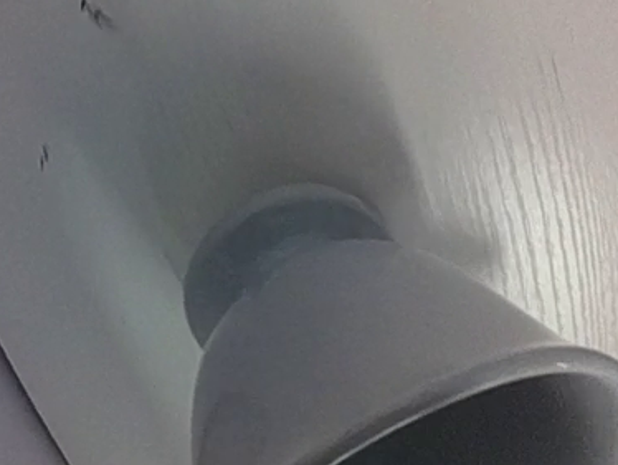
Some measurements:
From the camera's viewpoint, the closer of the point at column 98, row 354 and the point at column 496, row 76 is the point at column 496, row 76.
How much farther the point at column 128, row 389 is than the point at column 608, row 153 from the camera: 4 centimetres.
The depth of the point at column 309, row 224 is 17 centimetres.
